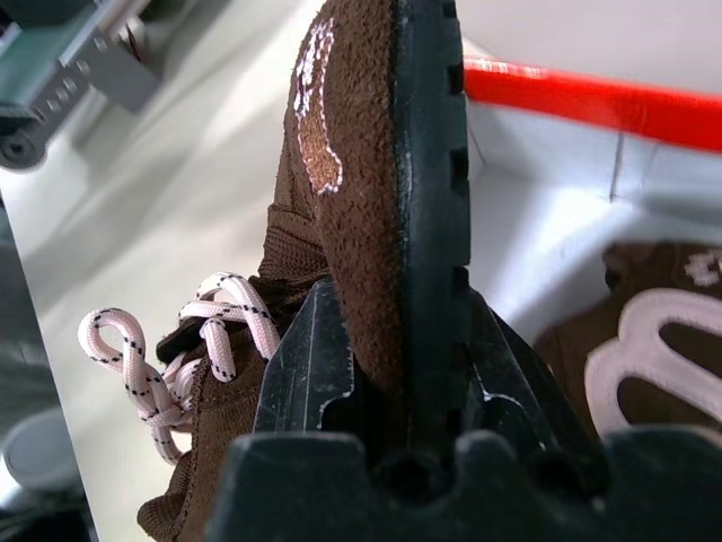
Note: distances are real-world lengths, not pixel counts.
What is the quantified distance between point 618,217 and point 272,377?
0.621ft

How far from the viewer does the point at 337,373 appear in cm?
6.4

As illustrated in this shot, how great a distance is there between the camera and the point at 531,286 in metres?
0.206

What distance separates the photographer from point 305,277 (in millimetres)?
117

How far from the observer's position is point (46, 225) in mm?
398

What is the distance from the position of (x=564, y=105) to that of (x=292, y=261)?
0.117 m

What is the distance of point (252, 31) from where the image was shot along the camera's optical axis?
36.8cm

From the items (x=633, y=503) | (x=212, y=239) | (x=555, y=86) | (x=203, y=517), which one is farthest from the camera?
(x=212, y=239)

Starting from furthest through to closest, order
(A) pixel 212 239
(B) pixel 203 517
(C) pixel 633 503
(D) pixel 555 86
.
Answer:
(A) pixel 212 239
(D) pixel 555 86
(B) pixel 203 517
(C) pixel 633 503

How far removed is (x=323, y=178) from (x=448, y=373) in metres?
0.035

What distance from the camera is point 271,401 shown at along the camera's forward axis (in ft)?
0.207

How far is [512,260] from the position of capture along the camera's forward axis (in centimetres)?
21.4

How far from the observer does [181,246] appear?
0.319m

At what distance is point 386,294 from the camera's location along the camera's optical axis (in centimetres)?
6.4

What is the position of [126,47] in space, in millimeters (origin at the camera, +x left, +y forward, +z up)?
(191, 369, 186)

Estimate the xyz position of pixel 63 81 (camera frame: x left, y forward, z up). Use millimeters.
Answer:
(226, 342, 146)

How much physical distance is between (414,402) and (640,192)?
17.7cm

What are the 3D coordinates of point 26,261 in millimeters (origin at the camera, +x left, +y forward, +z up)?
(294, 395, 8)

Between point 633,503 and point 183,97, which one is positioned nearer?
point 633,503

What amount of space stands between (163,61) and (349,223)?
0.421 metres

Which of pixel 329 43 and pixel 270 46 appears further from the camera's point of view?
pixel 270 46

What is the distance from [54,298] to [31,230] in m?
0.092

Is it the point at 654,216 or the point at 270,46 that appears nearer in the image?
the point at 654,216
